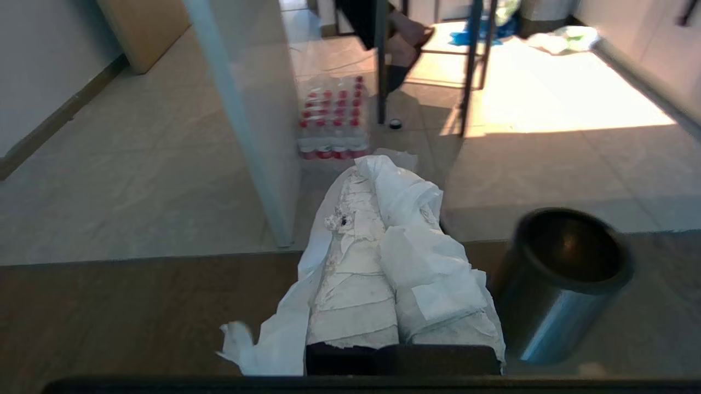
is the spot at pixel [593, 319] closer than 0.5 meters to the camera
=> No
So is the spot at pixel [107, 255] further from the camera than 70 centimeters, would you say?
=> Yes
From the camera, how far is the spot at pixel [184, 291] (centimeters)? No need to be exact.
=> 103
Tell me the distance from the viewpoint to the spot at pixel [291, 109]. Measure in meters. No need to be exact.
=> 1.23
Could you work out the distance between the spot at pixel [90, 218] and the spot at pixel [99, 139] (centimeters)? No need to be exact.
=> 58
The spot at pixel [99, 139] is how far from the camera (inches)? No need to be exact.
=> 66
